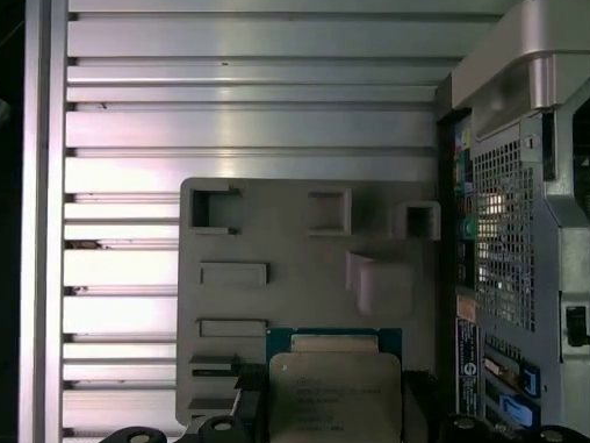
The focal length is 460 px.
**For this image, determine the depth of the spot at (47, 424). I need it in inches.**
15.5 inches.

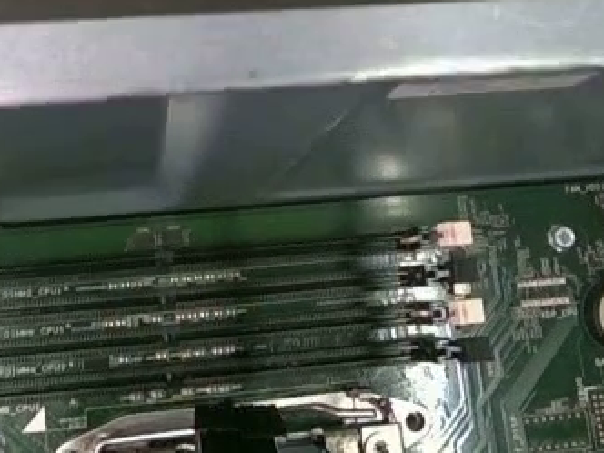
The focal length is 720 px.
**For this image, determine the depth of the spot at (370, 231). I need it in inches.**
8.5 inches.

